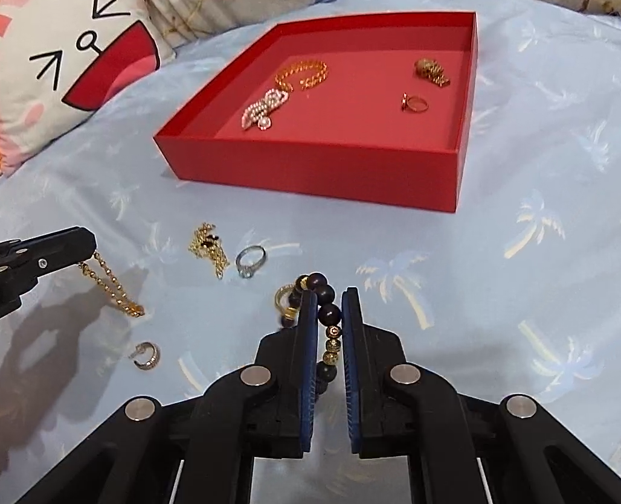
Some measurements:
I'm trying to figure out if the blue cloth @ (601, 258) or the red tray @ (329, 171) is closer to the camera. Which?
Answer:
blue cloth
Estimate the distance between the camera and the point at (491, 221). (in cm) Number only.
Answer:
21.0
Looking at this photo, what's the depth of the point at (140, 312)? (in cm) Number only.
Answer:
22.4
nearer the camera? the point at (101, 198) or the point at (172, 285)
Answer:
point at (172, 285)
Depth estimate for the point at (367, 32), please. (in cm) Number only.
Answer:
36.7
